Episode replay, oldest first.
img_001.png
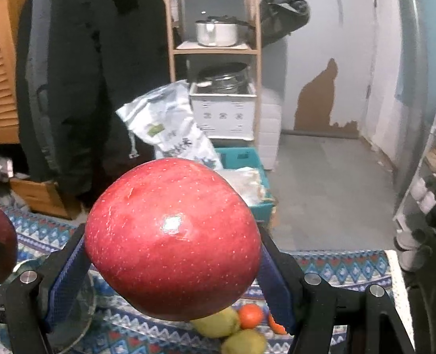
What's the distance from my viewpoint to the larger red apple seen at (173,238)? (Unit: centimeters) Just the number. 7.7
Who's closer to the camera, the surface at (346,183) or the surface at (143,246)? surface at (143,246)
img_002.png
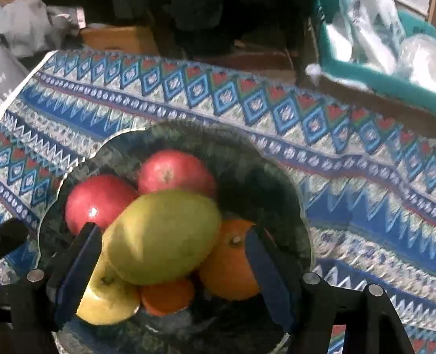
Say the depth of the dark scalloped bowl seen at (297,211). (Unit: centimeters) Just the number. 17.9
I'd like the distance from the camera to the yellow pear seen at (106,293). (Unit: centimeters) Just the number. 14.6
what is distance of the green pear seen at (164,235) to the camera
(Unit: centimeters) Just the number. 13.4
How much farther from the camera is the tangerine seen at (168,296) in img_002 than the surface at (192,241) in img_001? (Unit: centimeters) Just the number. 8.9
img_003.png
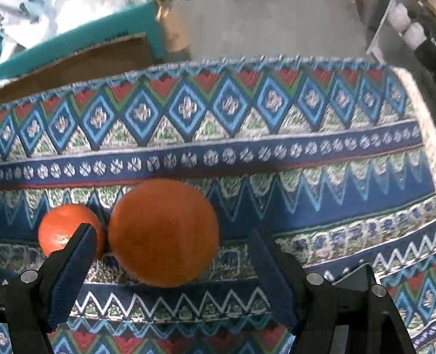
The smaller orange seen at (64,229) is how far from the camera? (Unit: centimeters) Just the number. 13.0
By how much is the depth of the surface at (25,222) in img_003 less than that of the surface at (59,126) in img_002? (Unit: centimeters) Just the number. 14.0
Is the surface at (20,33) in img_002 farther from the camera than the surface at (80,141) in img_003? yes
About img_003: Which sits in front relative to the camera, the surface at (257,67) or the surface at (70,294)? surface at (70,294)
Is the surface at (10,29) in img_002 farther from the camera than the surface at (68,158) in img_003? yes
